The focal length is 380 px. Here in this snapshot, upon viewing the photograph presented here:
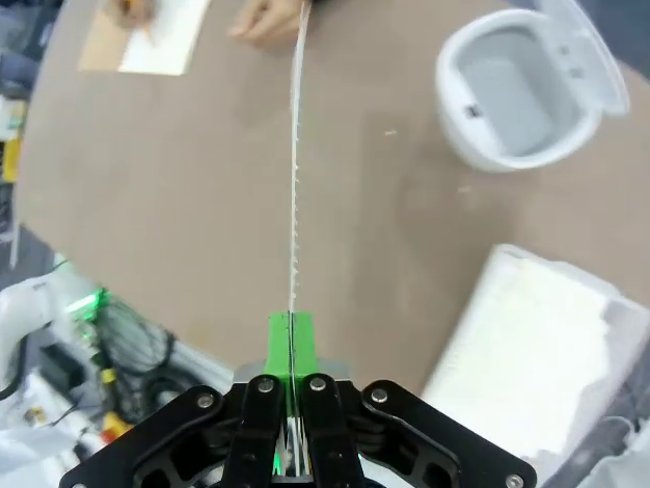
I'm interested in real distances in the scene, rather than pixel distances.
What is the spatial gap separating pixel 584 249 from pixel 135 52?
70.6 cm

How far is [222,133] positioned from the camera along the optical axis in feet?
1.588

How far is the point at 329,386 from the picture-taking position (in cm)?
10.6

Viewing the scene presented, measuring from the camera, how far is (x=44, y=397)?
0.850 m

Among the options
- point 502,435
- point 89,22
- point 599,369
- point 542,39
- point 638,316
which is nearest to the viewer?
point 542,39

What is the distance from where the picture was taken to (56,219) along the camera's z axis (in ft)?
2.007

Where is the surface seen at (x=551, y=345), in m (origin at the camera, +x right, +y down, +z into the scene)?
(0.273, 0.121, 0.387)

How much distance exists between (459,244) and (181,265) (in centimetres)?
38.8

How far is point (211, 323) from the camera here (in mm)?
535

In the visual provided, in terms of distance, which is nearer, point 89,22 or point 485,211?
point 485,211

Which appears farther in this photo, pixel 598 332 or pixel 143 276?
pixel 143 276

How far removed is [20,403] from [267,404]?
1276 millimetres

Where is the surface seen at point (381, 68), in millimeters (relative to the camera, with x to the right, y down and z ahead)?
(67, -209, 414)

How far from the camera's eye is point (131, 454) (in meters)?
0.075

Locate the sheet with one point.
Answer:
(295, 107)

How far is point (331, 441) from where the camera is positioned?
0.083 m

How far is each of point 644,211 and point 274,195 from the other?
478mm

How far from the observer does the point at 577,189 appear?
0.371 m
